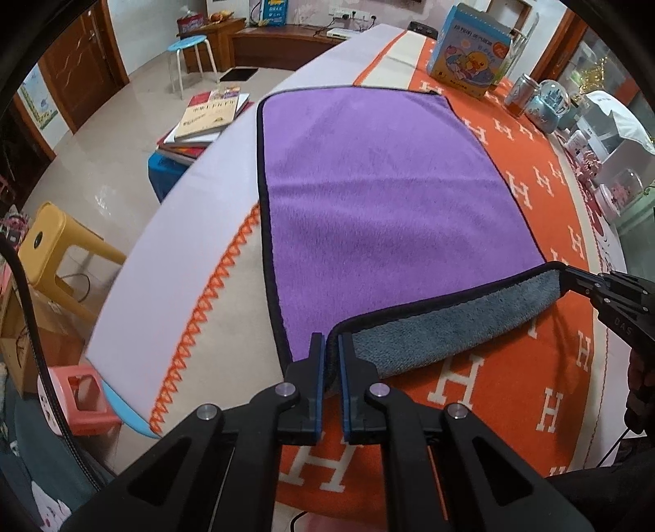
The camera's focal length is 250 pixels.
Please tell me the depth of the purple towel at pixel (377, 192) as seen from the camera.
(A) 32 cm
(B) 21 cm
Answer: (B) 21 cm
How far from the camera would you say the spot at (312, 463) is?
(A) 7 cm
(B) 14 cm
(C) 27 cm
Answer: (B) 14 cm
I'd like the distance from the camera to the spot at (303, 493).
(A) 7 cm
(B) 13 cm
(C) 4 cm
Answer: (B) 13 cm
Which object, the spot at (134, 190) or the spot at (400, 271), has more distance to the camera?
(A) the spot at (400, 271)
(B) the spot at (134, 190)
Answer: (B) the spot at (134, 190)
